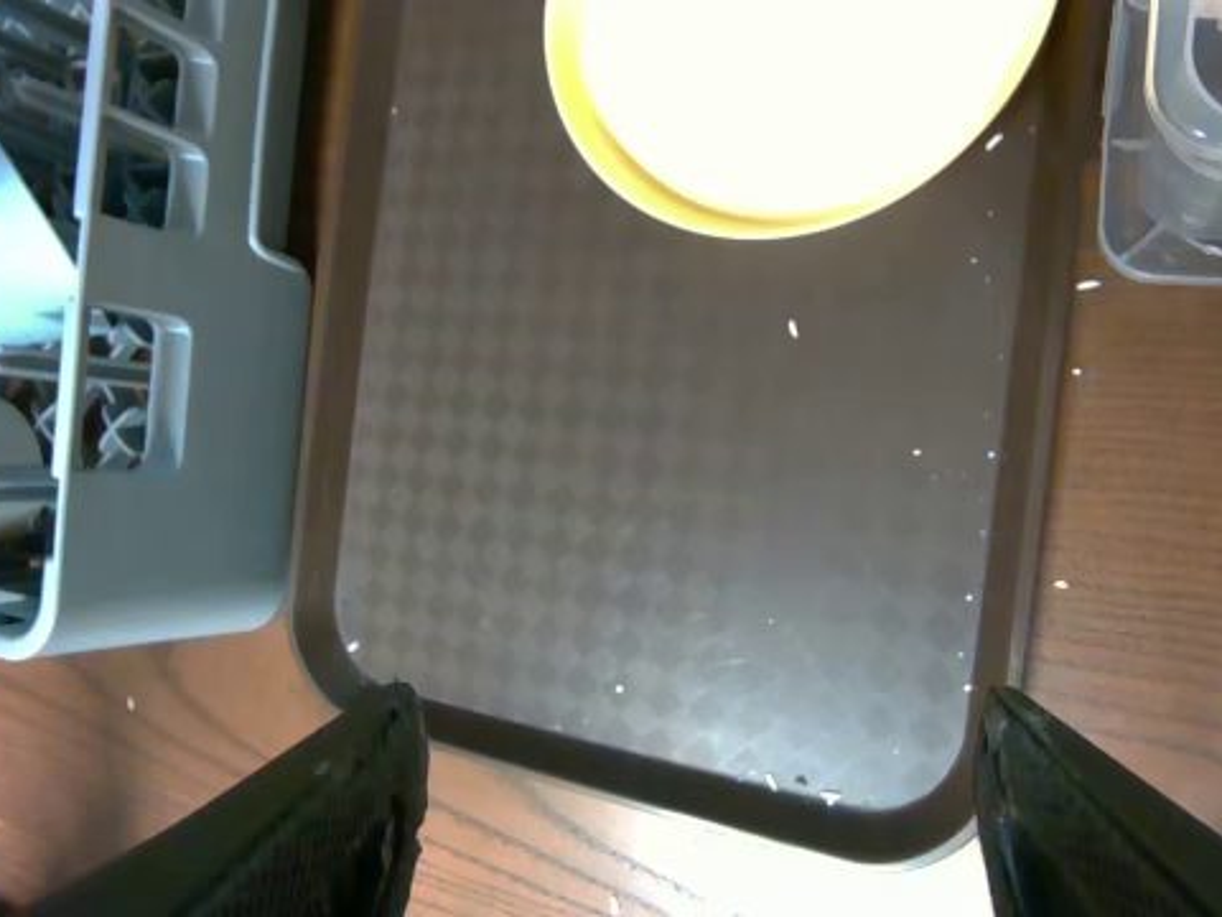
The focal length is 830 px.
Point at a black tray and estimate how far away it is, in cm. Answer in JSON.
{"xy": [673, 518], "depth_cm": 31.7}
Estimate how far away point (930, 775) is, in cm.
28.2
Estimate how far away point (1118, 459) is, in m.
0.266
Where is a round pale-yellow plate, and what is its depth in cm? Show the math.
Pixel: (762, 113)
Endpoints: (563, 119), (991, 119)
Apparent span = 991 − 563 = 428 px
Real span ≈ 15.6 cm
Distance from the camera = focal length × real span ÷ apparent span = 830 × 15.6 ÷ 428 = 30.3 cm
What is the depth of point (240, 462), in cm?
35.8
